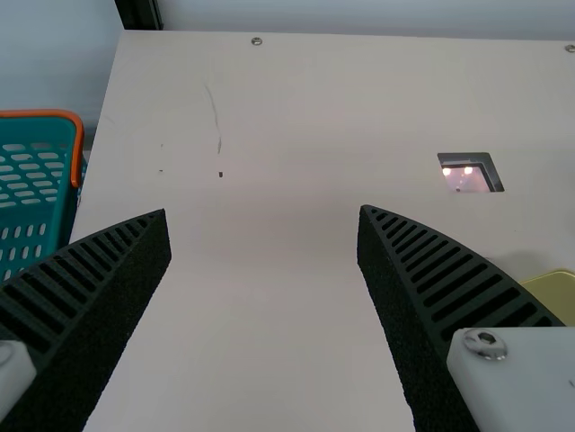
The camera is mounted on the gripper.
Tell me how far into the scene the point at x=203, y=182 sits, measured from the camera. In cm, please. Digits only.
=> 33.2
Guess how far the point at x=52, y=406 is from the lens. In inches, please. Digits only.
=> 2.8
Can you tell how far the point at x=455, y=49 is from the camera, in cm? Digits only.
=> 45.7
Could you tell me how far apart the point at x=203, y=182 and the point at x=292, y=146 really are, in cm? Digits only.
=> 9.7
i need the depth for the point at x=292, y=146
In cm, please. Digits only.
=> 36.0
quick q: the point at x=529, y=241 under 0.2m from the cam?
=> no
